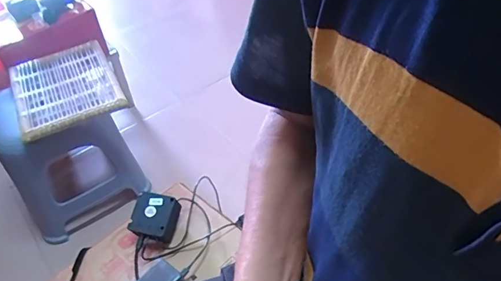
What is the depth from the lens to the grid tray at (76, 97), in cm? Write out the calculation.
Edges: (15, 107), (114, 72)
Physical size across the line of sight: about 24.3 cm
Apparent size = sqrt((114 - 15)^2 + (107 - 72)^2) = 105 px
Focal length: about 420 px
Depth = focal length * physical size / apparent size = 420 * 24.3 / 105 = 97.2 cm
